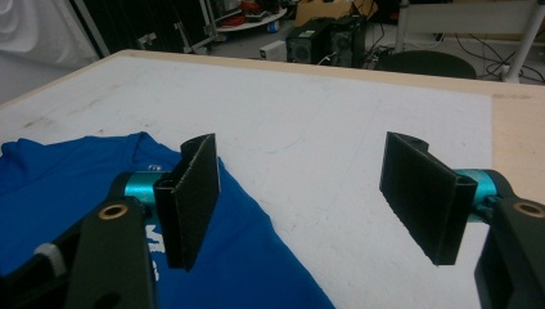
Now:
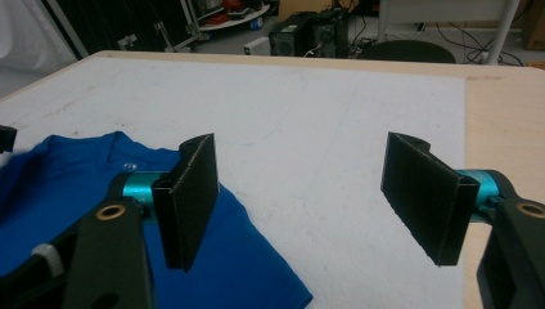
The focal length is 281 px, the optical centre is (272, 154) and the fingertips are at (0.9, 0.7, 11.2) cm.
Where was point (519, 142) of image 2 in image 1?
out of view
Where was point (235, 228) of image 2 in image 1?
[259, 237]
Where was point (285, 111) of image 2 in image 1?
[308, 120]
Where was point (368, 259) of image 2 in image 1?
[393, 277]
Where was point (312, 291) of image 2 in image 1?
[337, 306]
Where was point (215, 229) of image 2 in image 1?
[239, 237]
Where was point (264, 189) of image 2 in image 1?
[287, 199]
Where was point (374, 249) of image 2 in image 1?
[399, 267]
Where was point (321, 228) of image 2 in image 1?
[346, 242]
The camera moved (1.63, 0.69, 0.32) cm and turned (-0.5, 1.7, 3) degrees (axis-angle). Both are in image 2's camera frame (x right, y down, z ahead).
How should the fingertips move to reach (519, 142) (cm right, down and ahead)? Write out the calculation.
In image 1: out of view, so can't triangulate
Depth: about 26.1 cm
Right of the camera: about 23.3 cm
Down from the camera: about -1.1 cm
From the fingertips = (right, down, depth) - fingertips = (23.3, -1.1, 26.1) - (0.9, 0.7, 11.2) = (22.4, -1.8, 14.9) cm
Between the fingers? no
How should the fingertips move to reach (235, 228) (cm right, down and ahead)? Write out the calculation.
In image 1: (259, 237)
Lens distortion: small
Without the rotation = (259, 237) rotated by (0.5, -1.7, -3) degrees = (255, 235)
Disparity in x = 255 - 235 = 20 px
Pixels from centre = 255 - 272 = -17 px
Depth = (focal length * move right - pixels from centre * move ahead) / disparity = (281 * 1.63 - (-17) * 0.32) / 20 = (458.03 - (-5.44)) / 20 = 463.47 / 20 = 23.2 cm
Right of the camera = (x - centre x) * depth / focal length = (235 - 272) * 23.2 / 281 = -3.1 cm
Down from the camera = (y - centre y) * depth / focal length = (228 - 154) * 23.2 / 281 = 6.1 cm
From the fingertips = (right, down, depth) - fingertips = (-3.1, 6.1, 23.2) - (0.9, 0.7, 11.2) = (-4.0, 5.4, 12.0) cm
Between the fingers? no
